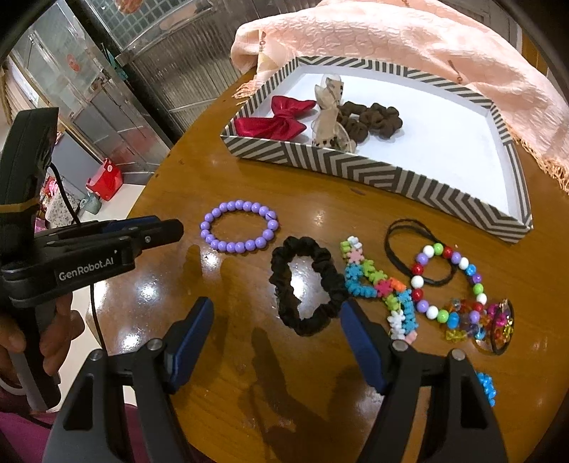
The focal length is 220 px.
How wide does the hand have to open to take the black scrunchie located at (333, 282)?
0.048 m.

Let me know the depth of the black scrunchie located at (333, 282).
0.147 m.

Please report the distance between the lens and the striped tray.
0.162 m.

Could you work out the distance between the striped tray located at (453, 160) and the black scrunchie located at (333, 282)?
0.191 m.

